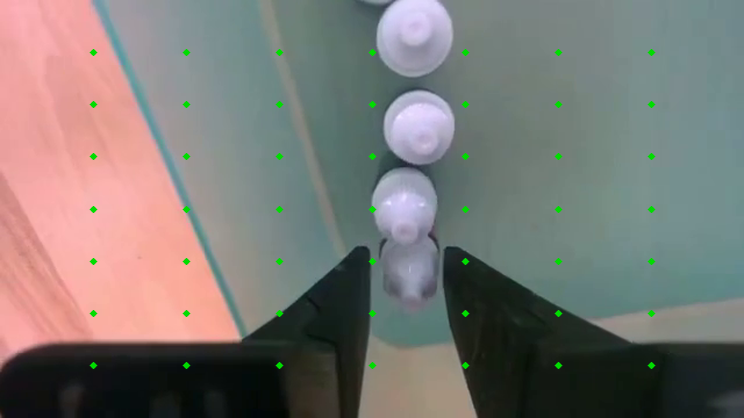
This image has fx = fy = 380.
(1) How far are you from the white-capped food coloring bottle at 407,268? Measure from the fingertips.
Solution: 0.2 inches
